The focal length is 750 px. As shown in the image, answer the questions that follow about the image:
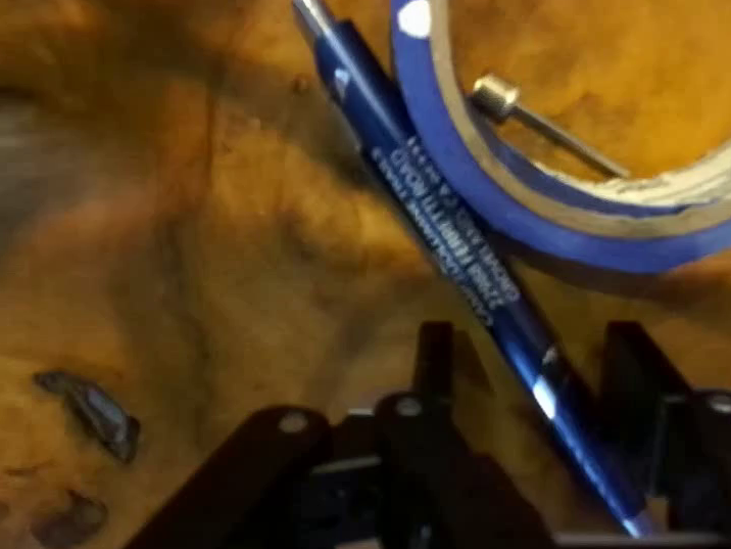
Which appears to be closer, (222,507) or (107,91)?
(222,507)

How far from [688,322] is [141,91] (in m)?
0.129

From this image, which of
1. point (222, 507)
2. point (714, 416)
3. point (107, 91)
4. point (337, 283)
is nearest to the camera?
point (222, 507)

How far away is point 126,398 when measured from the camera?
0.519 feet

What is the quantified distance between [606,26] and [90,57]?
0.099 m

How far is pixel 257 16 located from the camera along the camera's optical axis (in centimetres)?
14.8

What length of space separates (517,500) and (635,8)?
0.340 feet

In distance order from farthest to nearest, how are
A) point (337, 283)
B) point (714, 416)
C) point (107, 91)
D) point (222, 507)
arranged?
point (337, 283), point (107, 91), point (714, 416), point (222, 507)

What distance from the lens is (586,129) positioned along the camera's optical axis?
0.155 metres

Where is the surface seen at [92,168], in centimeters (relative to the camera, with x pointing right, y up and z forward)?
(-5.2, 2.0, 14.7)

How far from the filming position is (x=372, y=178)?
158mm

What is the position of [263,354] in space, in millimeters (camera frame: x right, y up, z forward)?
(-23, -18, 169)

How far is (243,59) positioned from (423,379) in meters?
0.073

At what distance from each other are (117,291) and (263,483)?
66 mm

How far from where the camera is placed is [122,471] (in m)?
0.157

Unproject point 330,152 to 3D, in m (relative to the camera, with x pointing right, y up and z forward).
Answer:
(-0.007, 0.025, 0.158)

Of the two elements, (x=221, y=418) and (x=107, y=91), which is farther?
(x=221, y=418)

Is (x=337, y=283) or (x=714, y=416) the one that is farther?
(x=337, y=283)

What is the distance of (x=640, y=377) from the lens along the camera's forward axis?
5.91 inches

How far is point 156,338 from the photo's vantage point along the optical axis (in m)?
0.161

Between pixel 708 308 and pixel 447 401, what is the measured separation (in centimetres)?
7.7

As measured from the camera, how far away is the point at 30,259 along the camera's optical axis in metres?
0.145

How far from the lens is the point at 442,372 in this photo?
0.466ft
